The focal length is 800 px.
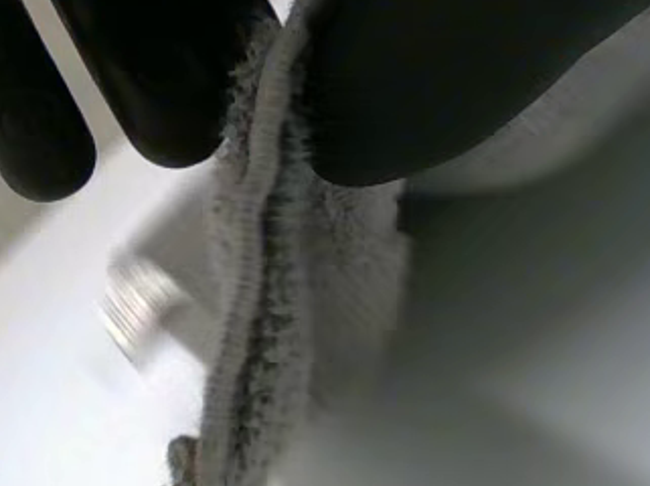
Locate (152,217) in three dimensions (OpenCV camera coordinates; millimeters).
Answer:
(-115, -17, 523)

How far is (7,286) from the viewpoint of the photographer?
0.600 m

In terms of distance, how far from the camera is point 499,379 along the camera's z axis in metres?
0.242

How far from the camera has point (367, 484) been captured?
24.2cm

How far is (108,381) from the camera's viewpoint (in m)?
0.397

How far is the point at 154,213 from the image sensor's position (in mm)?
527

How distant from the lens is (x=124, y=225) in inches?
21.41

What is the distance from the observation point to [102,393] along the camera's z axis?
1.290ft

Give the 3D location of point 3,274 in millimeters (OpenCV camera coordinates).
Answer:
(-257, 25, 622)

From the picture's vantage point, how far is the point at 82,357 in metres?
0.436

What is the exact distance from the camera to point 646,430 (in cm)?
20.6

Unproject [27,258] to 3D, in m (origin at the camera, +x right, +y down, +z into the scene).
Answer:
(-0.236, 0.012, 0.617)
